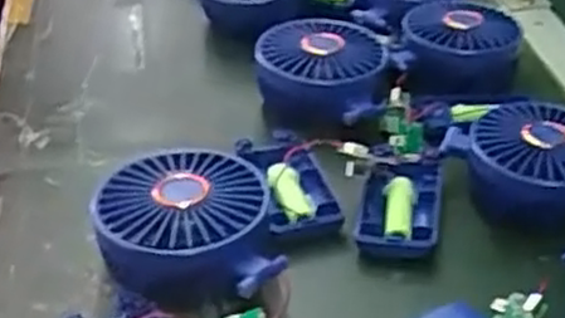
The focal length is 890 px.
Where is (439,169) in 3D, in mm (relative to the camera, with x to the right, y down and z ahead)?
(94, 6, 524)

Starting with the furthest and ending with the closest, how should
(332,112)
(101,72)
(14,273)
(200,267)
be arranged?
(101,72) > (332,112) > (14,273) > (200,267)

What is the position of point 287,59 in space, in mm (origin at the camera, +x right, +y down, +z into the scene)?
(4, -66, 595)

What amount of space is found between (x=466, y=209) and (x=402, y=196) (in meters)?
0.039

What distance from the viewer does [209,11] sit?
68.7 cm

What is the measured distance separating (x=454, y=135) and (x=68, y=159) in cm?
23.9

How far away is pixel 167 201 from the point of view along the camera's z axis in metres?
0.461

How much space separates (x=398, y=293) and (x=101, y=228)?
0.508 feet

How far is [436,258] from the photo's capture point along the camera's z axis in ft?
1.555

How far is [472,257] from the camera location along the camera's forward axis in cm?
47.6

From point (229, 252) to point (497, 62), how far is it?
25.8 cm

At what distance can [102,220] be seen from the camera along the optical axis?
461 millimetres

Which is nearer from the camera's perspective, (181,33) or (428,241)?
(428,241)

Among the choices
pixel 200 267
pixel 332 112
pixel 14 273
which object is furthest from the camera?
pixel 332 112

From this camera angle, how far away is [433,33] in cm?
61.6

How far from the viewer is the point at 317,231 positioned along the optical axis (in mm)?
506

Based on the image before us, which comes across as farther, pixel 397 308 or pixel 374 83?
pixel 374 83

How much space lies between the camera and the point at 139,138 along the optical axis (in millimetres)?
590

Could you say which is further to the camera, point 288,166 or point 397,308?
point 288,166

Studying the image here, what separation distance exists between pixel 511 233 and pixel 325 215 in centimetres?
10.9

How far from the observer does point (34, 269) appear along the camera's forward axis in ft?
1.597

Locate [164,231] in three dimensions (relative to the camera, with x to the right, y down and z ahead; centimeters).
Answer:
(-5.8, 3.7, 45.6)

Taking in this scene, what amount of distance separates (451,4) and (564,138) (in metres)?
0.196
